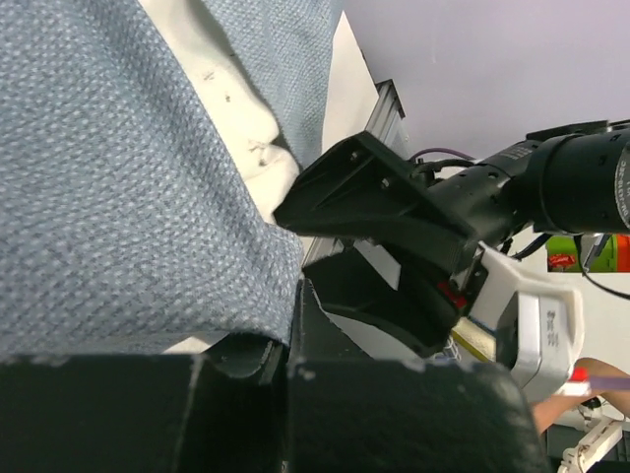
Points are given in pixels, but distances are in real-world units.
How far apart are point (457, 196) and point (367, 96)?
1.851ft

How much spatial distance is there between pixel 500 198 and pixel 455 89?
63.9 centimetres

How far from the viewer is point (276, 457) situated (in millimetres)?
72

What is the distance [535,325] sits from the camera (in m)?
0.178

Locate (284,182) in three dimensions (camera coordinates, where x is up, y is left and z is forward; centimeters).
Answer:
(3.3, 1.9, 22.5)

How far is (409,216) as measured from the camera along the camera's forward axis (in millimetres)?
186

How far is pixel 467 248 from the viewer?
17.6 cm

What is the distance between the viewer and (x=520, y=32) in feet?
2.168

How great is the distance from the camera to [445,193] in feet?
0.739

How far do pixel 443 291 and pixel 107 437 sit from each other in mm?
207

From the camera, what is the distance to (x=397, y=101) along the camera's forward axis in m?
0.854

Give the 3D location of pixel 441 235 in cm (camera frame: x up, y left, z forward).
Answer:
(0.2, -5.6, 17.5)

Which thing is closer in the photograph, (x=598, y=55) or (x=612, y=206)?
(x=612, y=206)

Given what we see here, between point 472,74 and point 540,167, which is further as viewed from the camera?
point 472,74

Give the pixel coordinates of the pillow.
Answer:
(241, 108)

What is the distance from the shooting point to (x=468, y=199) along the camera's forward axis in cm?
22.3

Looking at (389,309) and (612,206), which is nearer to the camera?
(612,206)

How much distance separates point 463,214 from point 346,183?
0.068 m
